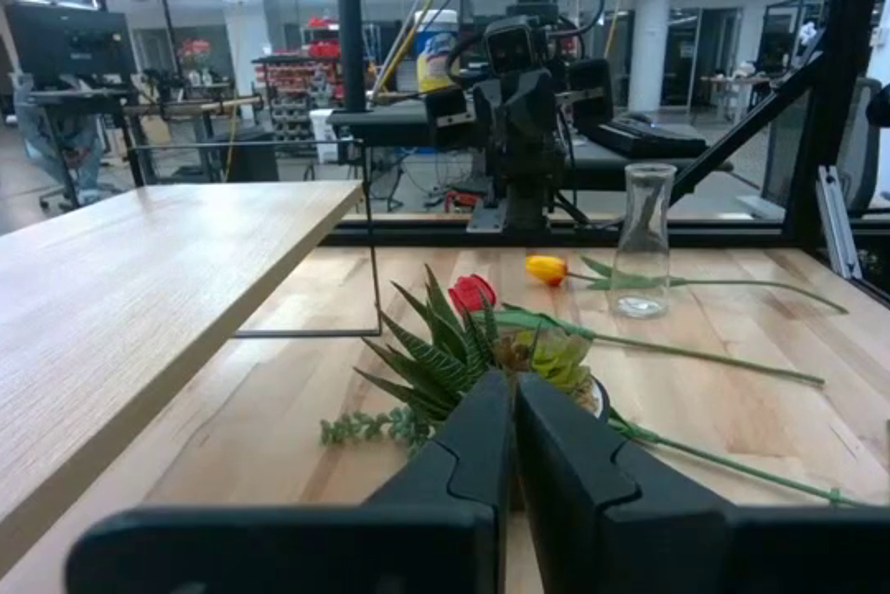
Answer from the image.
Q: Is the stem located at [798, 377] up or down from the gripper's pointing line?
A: The gripper should go down.
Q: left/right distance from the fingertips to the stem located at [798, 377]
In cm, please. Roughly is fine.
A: Estimate: 27 cm to the right.
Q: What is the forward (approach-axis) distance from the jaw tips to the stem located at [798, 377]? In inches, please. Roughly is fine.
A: 12 in in the pointing direction.
